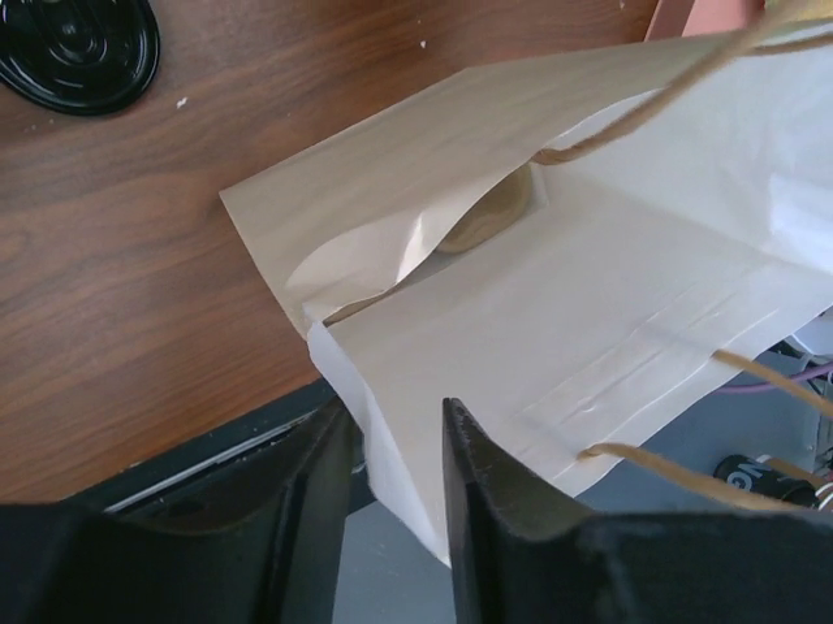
### lateral delta fingertips to the black disc lid
18.6 cm to the left, roughly.

### What is the separation between the fingertips and the paper bag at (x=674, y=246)?
Close to 20.4 cm.

### How far ahead of the fingertips, along the approach axis, is the black disc lid?
Roughly 22.0 cm.

